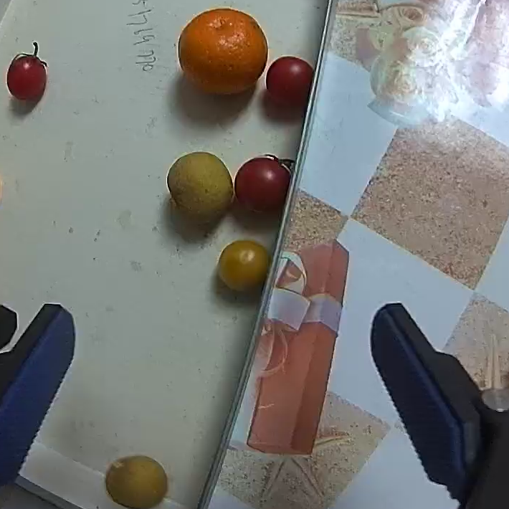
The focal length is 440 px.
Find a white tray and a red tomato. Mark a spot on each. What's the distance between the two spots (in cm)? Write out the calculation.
White tray: at (82, 230), depth ≈ 20.0 cm
Red tomato: at (262, 178), depth ≈ 17.0 cm
Gap across the image ≈ 8.4 cm
Depth gap = 20.0 − 17.0 = 3.0 cm
Straight-line distance = √(gap across the image² + depth gap²) = √(8.4² + 3.0²) = 8.9 cm
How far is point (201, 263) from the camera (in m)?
0.186
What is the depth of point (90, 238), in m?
0.198
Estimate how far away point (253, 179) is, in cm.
17.1
